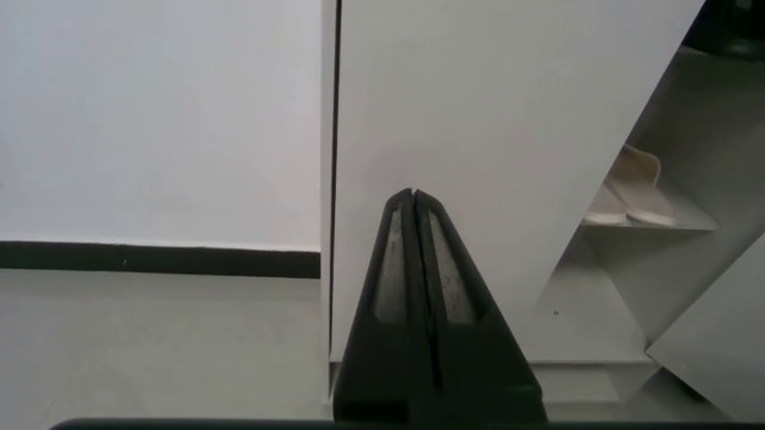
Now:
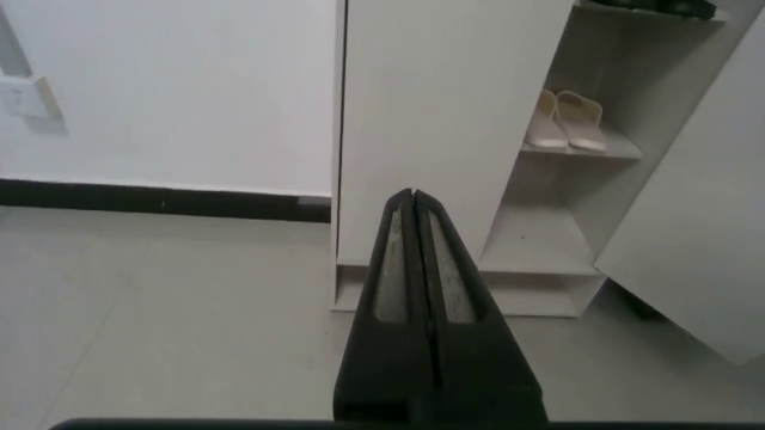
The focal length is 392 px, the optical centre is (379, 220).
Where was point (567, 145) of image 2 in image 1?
[625, 218]
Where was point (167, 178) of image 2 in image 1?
[128, 232]
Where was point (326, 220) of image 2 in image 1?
[317, 275]
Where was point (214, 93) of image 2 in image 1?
[178, 138]
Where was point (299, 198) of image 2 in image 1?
[286, 254]
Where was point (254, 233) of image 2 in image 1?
[231, 297]
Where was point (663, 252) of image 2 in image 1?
[751, 356]
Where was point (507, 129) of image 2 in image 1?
[558, 216]
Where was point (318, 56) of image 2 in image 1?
[305, 94]
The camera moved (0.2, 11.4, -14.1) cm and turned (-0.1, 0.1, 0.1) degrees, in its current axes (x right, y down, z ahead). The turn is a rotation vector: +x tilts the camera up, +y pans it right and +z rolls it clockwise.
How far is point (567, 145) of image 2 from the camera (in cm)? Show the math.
Same point in image 1: (625, 218)
Lens distortion: small
With the camera's turn undone = (625, 218) rotated by (0.1, -0.1, -0.1) degrees = (624, 217)
Disparity in y = 217 - 145 = 72 px
Pixels from centre = 217 - 220 = -3 px
Depth = (focal length * move down - pixels from centre * move ahead) / disparity = (392 * 11.4 - (-3) * (-14.1)) / 72 = (4468.8 - 42.3) / 72 = 4426.5 / 72 = 61.5 cm
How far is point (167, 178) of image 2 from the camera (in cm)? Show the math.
Same point in image 1: (128, 232)
Lens distortion: small
With the camera's turn undone = (128, 232) rotated by (0.1, -0.1, -0.1) degrees = (127, 232)
Disparity in y = 232 - 178 = 54 px
Pixels from centre = 232 - 220 = 12 px
Depth = (focal length * move down - pixels from centre * move ahead) / disparity = (392 * 11.4 - 12 * (-14.1)) / 54 = (4468.8 - (-169.2)) / 54 = 4638 / 54 = 85.9 cm
